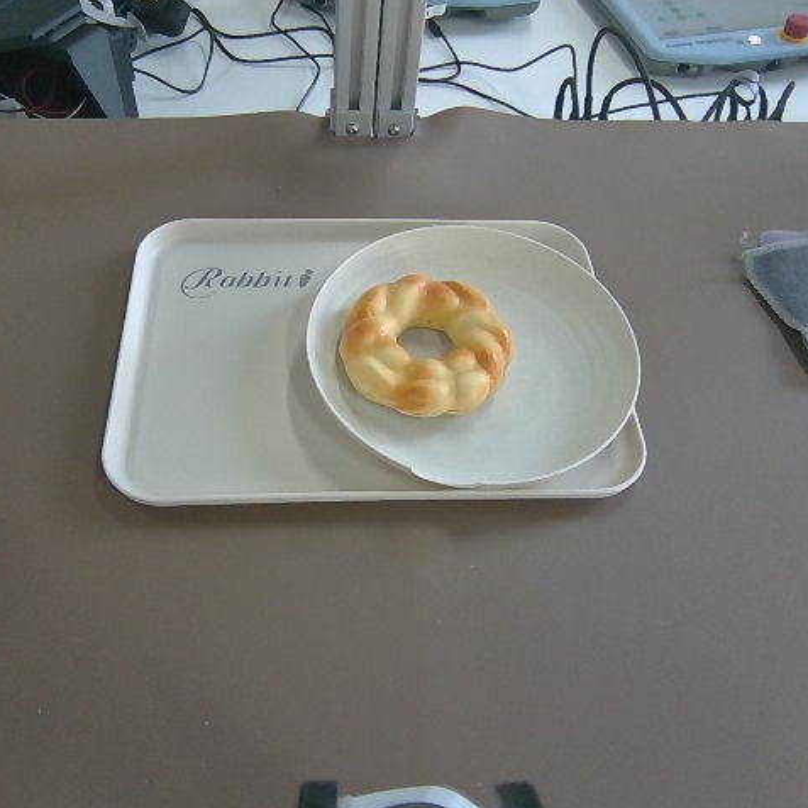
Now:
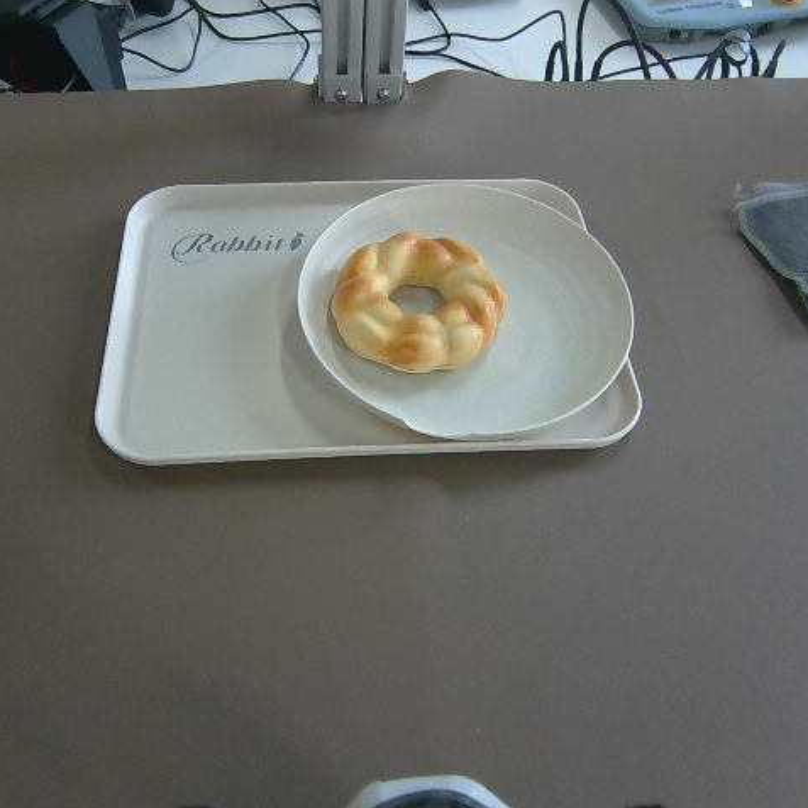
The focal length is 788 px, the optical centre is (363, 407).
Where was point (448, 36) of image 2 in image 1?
[458, 64]
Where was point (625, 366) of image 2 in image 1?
[632, 416]
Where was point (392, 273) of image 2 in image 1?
[400, 316]
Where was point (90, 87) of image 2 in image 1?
[103, 112]
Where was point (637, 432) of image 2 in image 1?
[642, 483]
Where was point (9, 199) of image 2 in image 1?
[19, 227]
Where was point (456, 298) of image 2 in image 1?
[464, 343]
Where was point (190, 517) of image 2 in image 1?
[195, 560]
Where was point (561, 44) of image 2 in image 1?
[571, 80]
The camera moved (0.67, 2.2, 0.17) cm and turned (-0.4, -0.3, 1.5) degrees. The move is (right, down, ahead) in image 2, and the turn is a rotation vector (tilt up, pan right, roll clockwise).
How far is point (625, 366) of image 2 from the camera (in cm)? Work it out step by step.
In image 1: (632, 416)
Lens distortion: small
With the camera's turn undone = (632, 416) rotated by (0.4, 0.3, -1.5) degrees = (637, 403)
Disparity in y = 403 − 366 = 37 px
Pixels from centre = 403 − 407 = -4 px
Depth = (focal length × move down − pixels from centre × move ahead) / disparity = (788 × 2.2 − (-4) × 0.17) / 37 = (1733.6 − (-0.68)) / 37 = 1734.28 / 37 = 46.9 cm
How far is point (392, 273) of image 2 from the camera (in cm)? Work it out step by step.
In image 1: (400, 316)
Lens distortion: small
With the camera's turn undone = (400, 316) rotated by (0.4, 0.3, -1.5) degrees = (402, 309)
Disparity in y = 309 − 273 = 36 px
Pixels from centre = 309 − 407 = -98 px
Depth = (focal length × move down − pixels from centre × move ahead) / disparity = (788 × 2.2 − (-98) × 0.17) / 36 = (1733.6 − (-16.66)) / 36 = 1750.26 / 36 = 48.6 cm
